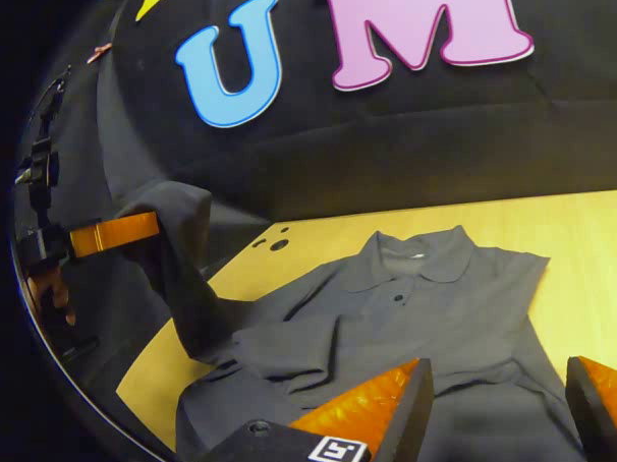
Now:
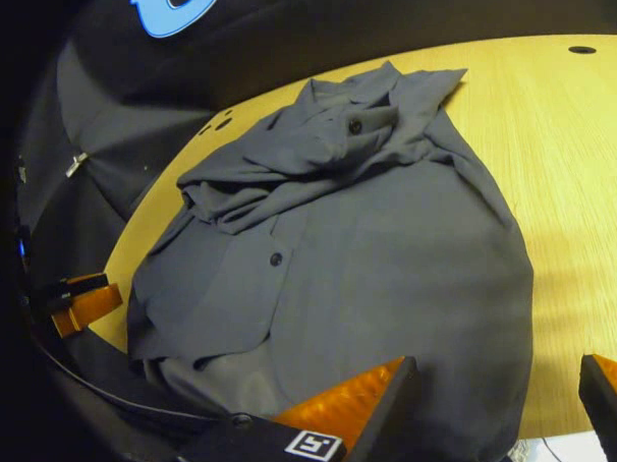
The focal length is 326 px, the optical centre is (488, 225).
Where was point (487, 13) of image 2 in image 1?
[565, 165]
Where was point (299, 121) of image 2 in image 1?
[363, 278]
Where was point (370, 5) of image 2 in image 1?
[441, 146]
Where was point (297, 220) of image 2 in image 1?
hidden
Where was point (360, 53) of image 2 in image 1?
[431, 198]
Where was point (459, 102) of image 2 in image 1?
[546, 299]
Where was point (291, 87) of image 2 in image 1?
[355, 222]
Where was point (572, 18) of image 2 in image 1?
out of view
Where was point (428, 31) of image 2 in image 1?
[502, 180]
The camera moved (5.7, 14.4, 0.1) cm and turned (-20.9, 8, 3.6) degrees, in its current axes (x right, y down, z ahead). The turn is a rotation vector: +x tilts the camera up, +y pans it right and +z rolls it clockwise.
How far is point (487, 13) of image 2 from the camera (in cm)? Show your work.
Match in image 1: (565, 165)
Lens distortion: too large to triangulate
Depth ≈ 55.6 cm
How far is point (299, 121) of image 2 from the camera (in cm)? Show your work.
Match in image 1: (363, 278)
Lens distortion: too large to triangulate
Depth ≈ 49.5 cm
